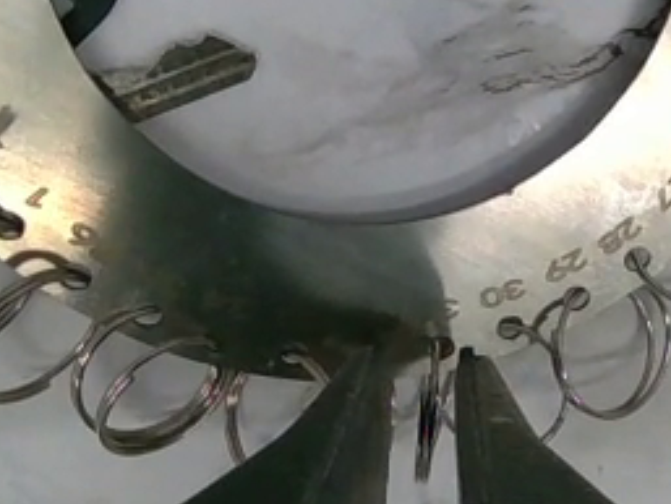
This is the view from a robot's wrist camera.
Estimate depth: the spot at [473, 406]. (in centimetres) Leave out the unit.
11.9
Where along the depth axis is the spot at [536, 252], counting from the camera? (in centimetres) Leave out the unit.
15.6
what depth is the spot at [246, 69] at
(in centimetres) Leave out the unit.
14.5
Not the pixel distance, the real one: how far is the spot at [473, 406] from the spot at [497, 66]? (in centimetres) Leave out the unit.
5.4
